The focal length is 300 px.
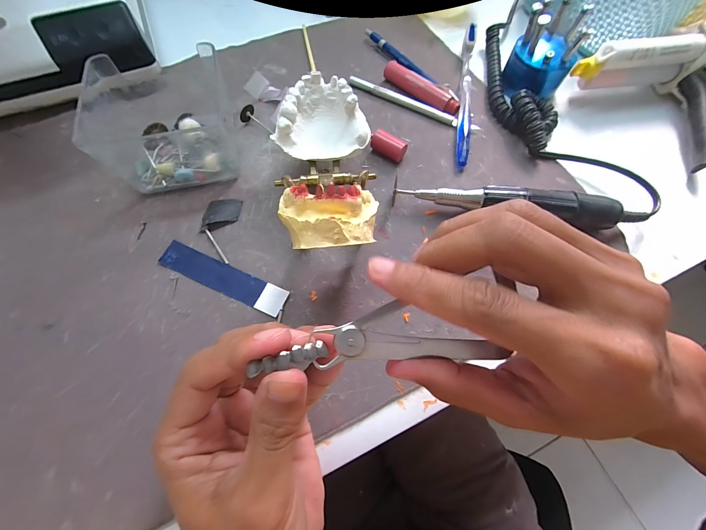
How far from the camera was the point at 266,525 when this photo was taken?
0.113 metres

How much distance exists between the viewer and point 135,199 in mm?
252

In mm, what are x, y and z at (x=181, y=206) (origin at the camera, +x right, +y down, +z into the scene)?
(-144, -49, 252)

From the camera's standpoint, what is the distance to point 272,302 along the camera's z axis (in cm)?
21.8

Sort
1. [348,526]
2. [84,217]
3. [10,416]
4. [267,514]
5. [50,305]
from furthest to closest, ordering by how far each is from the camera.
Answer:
[348,526]
[84,217]
[50,305]
[10,416]
[267,514]

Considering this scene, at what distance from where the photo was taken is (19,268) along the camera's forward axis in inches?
8.88

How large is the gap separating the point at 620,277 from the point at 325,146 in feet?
0.667

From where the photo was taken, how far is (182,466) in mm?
127

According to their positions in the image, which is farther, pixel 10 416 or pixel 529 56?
pixel 529 56

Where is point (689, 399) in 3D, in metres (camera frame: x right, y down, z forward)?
(0.155, 0.062, 0.139)

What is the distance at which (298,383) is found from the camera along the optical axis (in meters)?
0.115

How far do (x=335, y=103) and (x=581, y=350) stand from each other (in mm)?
225

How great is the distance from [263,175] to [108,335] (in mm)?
166

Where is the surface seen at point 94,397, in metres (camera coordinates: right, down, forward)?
(-0.165, 0.085, 0.192)

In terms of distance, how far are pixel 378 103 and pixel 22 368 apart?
0.354m

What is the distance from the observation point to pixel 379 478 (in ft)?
1.282

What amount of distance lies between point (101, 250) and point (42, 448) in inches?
5.22

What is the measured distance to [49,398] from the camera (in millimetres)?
192

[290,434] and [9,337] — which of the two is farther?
[9,337]

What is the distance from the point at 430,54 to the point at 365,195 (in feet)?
0.882

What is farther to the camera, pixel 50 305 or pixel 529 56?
pixel 529 56

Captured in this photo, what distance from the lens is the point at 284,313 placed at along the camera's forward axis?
21.8cm

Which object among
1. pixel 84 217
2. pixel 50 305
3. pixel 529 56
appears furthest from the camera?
pixel 529 56
